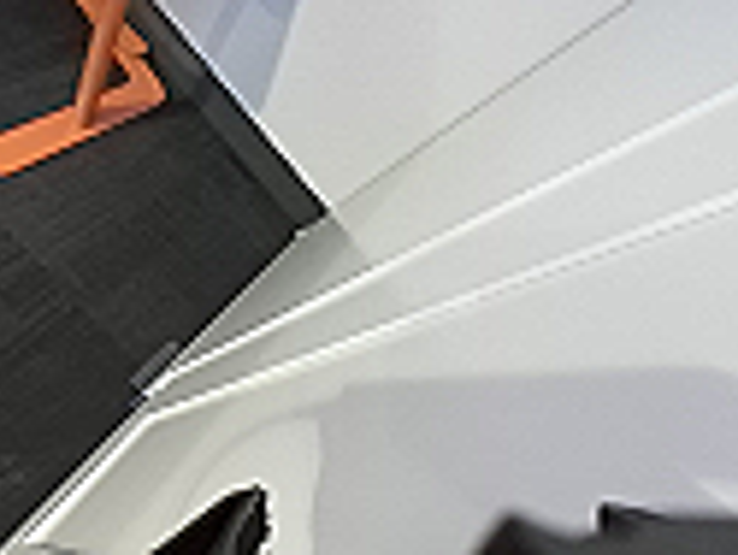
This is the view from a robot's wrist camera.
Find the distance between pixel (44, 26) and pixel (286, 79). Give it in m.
0.465 m
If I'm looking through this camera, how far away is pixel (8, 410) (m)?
0.724 m
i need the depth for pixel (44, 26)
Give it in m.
0.968 m
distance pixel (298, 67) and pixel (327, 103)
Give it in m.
0.088 m
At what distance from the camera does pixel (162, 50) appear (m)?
1.100 m
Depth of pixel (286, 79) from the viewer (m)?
1.049 m
